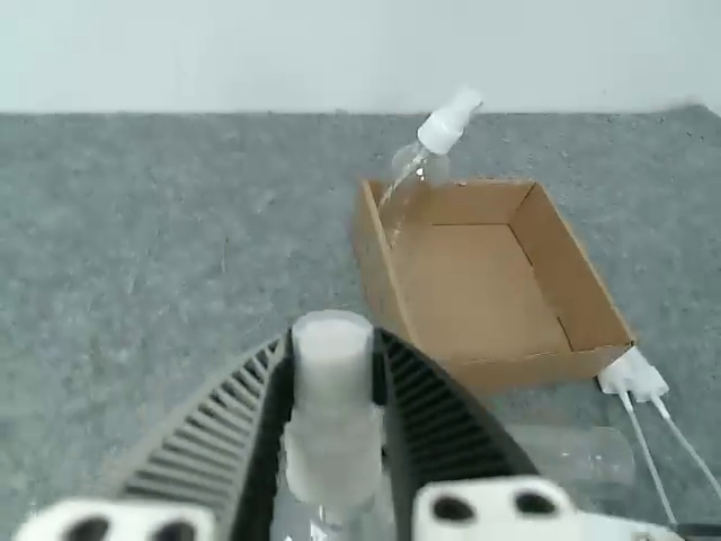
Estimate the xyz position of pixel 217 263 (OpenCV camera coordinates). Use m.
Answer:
(-0.117, -0.009, 0.419)

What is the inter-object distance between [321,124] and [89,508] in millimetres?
522

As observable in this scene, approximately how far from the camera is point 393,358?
117 mm

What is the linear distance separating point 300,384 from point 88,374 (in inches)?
10.96

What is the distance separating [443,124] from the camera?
354 millimetres

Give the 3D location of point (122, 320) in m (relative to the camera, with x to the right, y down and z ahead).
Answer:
(-0.173, 0.033, 0.372)

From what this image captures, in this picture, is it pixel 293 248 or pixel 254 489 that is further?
pixel 293 248

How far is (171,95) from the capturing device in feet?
1.773

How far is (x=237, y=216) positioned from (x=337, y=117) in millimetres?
190

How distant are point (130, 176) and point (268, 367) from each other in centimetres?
41.1

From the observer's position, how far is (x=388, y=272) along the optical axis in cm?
37.0

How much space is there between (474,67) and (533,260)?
27.2cm

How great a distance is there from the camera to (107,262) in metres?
0.401

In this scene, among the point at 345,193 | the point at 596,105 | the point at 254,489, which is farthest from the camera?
the point at 596,105

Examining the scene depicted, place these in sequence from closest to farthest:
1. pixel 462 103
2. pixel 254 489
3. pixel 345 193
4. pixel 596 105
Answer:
pixel 254 489 < pixel 462 103 < pixel 345 193 < pixel 596 105

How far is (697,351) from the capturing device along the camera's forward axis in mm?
448

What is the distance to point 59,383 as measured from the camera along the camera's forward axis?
335 millimetres

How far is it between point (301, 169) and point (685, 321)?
38.9cm

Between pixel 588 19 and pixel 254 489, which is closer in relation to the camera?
pixel 254 489

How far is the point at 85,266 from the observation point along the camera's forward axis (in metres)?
0.395

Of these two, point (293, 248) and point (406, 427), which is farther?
point (293, 248)

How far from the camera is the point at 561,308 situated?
44.5cm

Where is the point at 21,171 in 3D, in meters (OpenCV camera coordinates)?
(-0.294, -0.089, 0.443)
